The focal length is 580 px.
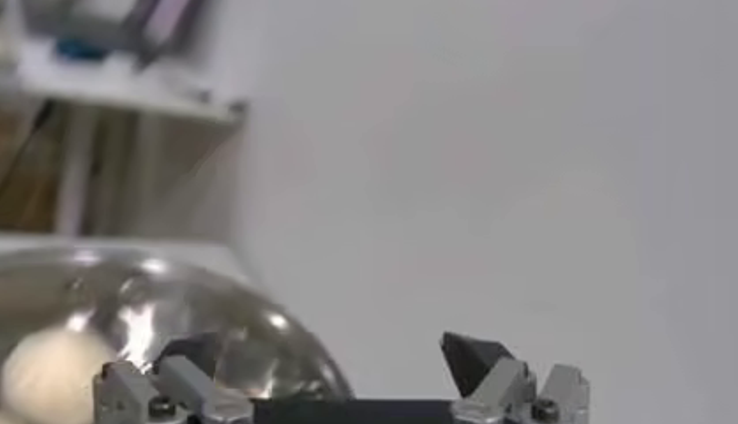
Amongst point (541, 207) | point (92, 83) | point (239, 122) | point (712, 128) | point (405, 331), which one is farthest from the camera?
point (239, 122)

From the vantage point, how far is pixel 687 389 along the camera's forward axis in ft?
1.290

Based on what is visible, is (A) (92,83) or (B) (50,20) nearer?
(A) (92,83)

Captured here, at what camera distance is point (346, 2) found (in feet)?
2.448

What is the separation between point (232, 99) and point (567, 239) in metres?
0.681

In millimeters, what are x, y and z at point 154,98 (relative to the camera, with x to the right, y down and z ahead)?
(-338, -179, 876)

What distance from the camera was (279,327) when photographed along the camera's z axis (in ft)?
1.377

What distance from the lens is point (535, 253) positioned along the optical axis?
49.3 cm

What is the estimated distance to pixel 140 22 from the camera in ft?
4.192

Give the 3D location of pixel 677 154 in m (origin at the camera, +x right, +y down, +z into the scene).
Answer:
(0.203, -0.038, 0.407)

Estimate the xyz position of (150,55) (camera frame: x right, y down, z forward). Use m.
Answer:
(-0.422, -0.302, 1.074)

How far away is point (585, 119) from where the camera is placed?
46.3cm

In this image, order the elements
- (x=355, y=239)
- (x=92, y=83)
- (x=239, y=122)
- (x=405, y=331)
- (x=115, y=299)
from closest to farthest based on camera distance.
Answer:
1. (x=115, y=299)
2. (x=405, y=331)
3. (x=355, y=239)
4. (x=92, y=83)
5. (x=239, y=122)

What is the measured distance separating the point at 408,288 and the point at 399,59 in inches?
9.97

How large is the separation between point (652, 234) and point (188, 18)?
96.4 cm

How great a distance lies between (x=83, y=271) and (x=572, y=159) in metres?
0.387

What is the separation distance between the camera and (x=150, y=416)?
0.467ft

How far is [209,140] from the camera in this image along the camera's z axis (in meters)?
1.104

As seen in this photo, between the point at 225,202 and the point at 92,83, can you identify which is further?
the point at 225,202

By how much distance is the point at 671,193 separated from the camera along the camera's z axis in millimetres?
408

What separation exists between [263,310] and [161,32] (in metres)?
0.902

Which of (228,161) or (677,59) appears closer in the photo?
(677,59)

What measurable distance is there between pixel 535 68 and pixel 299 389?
325 millimetres
